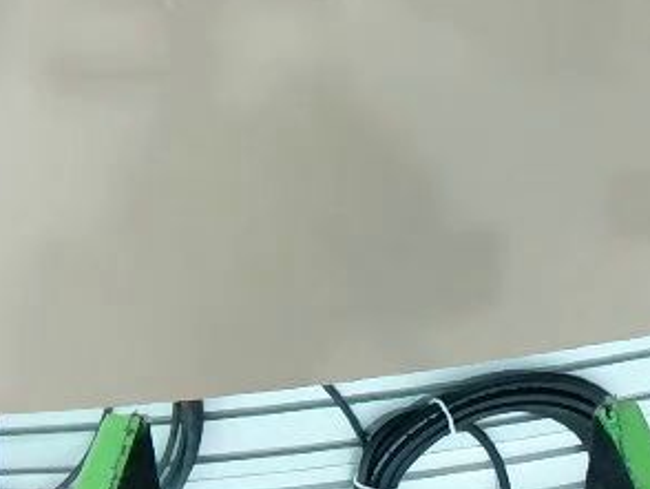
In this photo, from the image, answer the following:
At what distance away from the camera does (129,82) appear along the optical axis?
9.84 inches

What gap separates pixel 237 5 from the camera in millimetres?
243

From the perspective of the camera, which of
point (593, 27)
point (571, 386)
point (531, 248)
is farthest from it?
point (571, 386)

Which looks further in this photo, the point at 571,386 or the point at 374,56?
the point at 571,386

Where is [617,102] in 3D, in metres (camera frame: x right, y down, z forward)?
(0.100, -0.048, 0.256)

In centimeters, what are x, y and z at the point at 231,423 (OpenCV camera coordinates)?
(-5.5, 10.5, 45.6)

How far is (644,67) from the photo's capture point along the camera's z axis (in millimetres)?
252

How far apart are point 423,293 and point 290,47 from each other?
0.315 ft

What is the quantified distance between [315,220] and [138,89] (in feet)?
0.239

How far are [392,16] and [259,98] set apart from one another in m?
0.050

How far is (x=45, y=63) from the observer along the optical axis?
24.7 centimetres

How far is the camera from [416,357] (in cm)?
28.5

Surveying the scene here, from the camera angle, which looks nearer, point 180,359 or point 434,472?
point 180,359

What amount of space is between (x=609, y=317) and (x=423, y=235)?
7.9 centimetres

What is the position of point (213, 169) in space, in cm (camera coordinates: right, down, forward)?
(-3.7, -2.5, 26.0)

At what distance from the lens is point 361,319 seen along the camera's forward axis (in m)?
0.279

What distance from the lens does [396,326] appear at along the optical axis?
281mm

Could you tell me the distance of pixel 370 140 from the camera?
0.258 m

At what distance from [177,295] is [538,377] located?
0.246 meters

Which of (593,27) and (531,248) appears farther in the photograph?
(531,248)

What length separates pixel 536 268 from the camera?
275 mm

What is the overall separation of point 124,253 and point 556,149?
15.2 centimetres

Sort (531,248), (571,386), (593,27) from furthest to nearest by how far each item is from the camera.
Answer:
(571,386) > (531,248) > (593,27)
